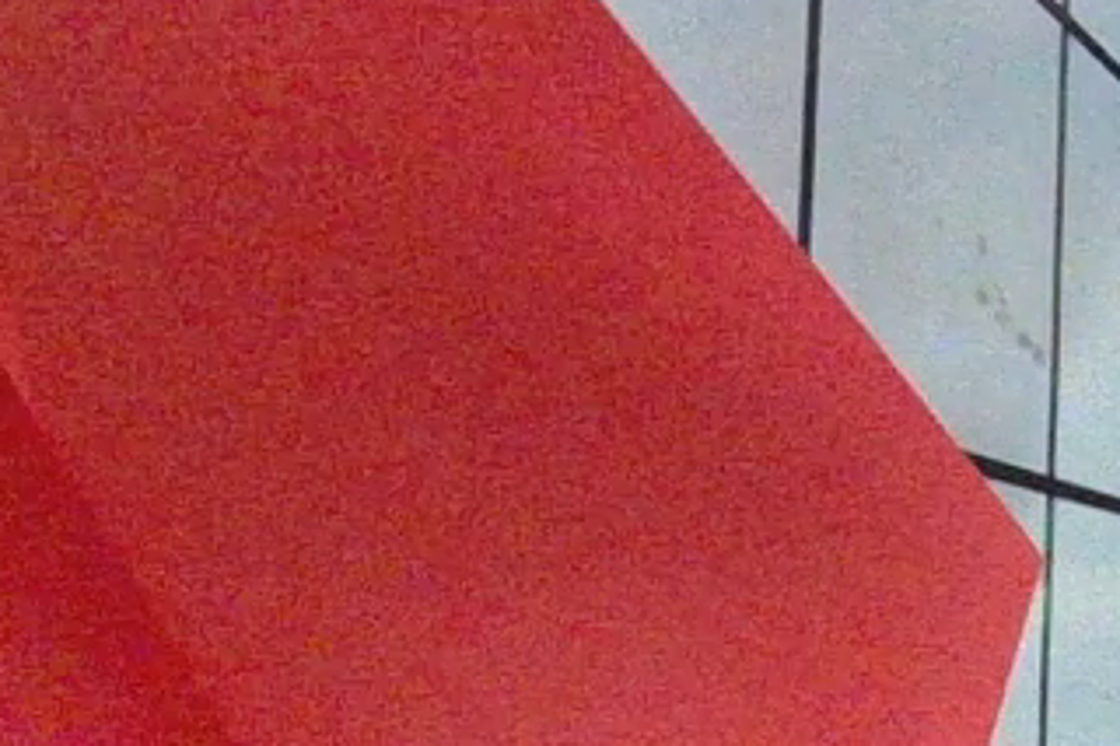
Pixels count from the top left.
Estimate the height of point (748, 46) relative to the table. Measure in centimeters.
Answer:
around 0.0 cm
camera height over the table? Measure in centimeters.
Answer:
around 11.0 cm
